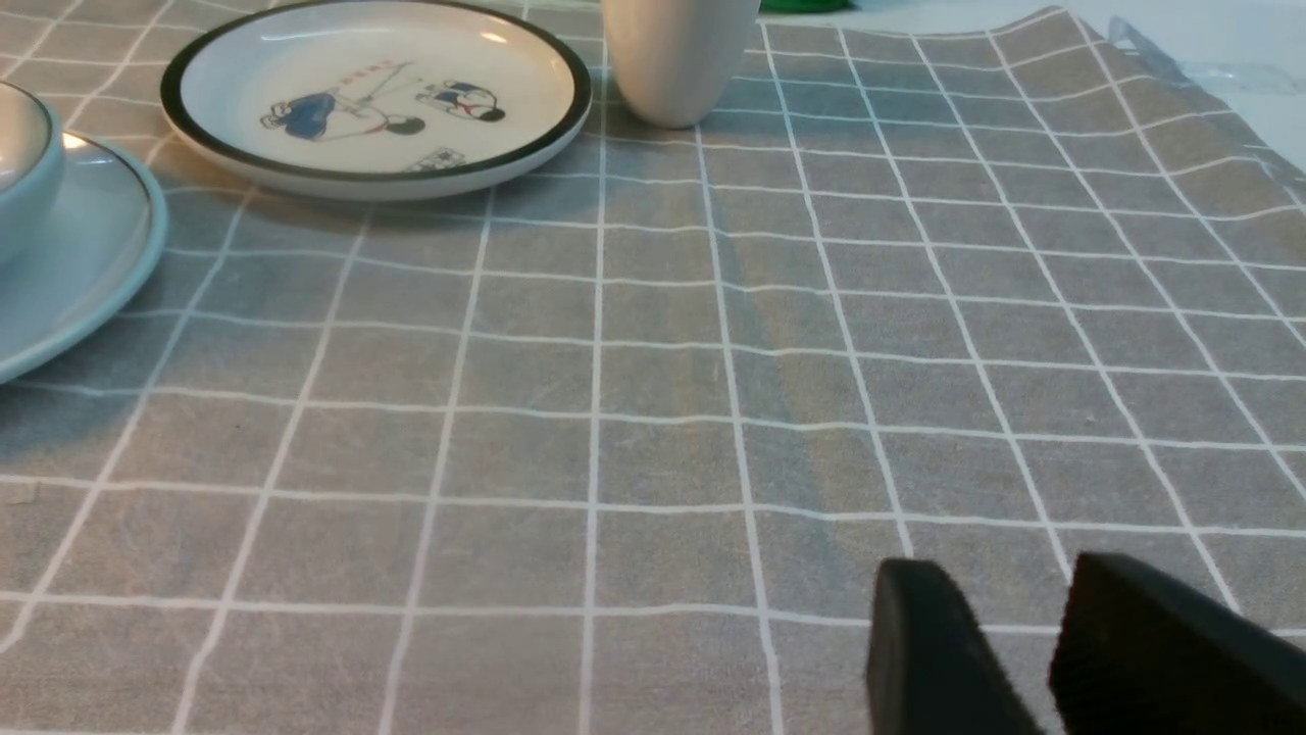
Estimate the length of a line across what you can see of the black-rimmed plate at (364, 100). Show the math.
True size ≈ 18.4 cm
Edges: (162, 100), (591, 100)
Size in the image = 591 − 162 = 429 px
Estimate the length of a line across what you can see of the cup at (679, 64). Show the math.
True size ≈ 6.2 cm
Edges: (611, 64), (739, 64)
Size in the image = 739 − 611 = 128 px
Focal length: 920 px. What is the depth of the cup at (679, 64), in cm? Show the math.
Distance from the camera = focal length × true size / size in the image = 920 × 6.2 / 128 = 44.6 cm
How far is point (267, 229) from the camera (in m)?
0.370
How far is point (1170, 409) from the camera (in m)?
0.345
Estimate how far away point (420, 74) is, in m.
0.474
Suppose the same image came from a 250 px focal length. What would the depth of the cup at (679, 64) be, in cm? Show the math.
Distance from the camera = focal length × true size / size in the image = 250 × 6.2 / 128 = 12.1 cm
